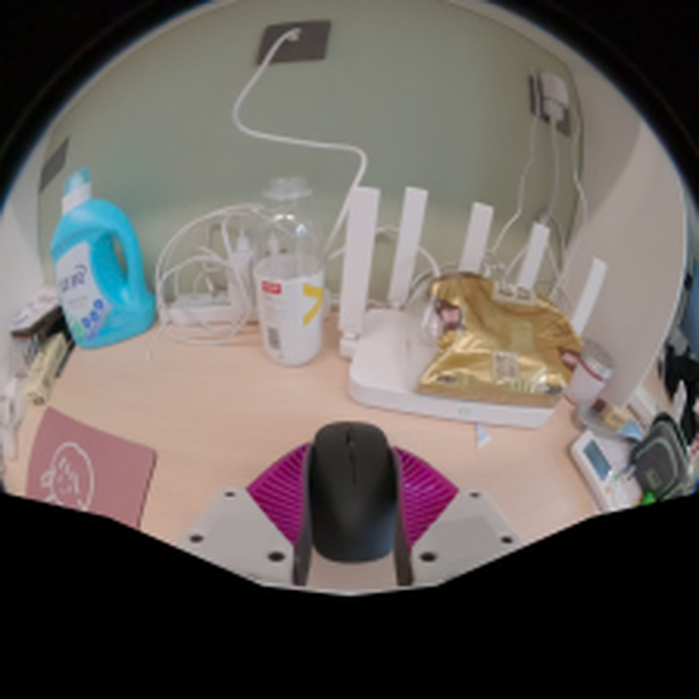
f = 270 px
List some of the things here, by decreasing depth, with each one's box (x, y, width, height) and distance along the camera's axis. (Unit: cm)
- white cable: [147, 203, 118, 156]; 34.4 cm
- white power strip: [169, 290, 68, 38]; 32.0 cm
- white power adapter: [225, 231, 31, 90]; 29.2 cm
- clear plastic bottle: [262, 178, 59, 100]; 20.8 cm
- gold foil snack bag: [418, 275, 166, 131]; 20.7 cm

